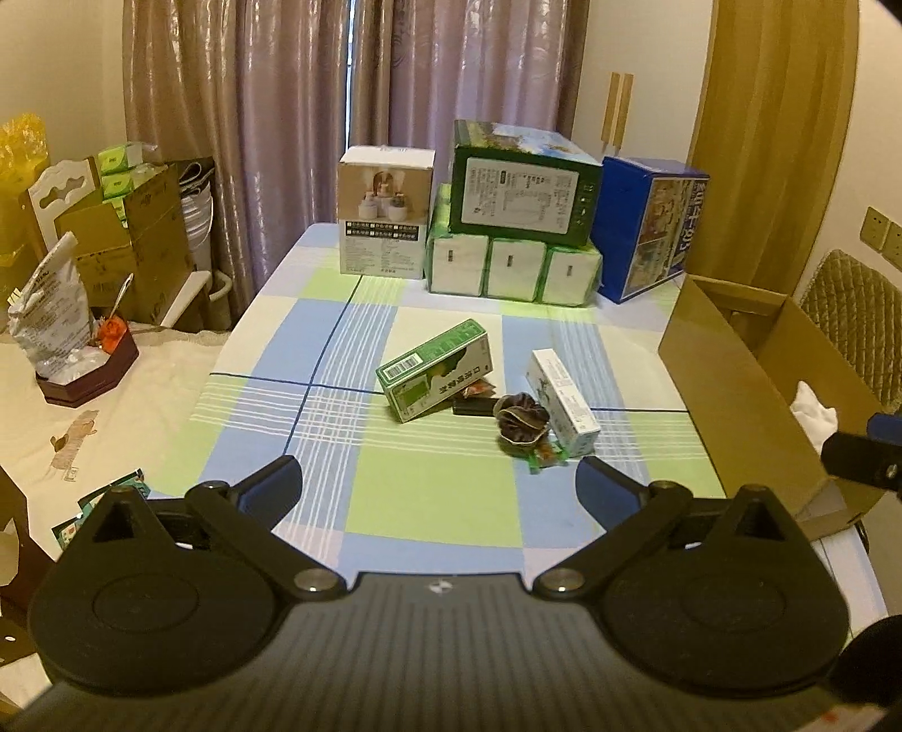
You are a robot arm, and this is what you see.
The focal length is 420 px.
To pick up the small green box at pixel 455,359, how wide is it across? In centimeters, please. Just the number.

6.2

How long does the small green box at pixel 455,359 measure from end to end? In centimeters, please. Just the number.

11.6

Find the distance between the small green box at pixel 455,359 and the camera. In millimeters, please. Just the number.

415

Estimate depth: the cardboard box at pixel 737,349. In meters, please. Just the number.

0.365

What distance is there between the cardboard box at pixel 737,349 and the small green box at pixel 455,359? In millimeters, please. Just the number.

304

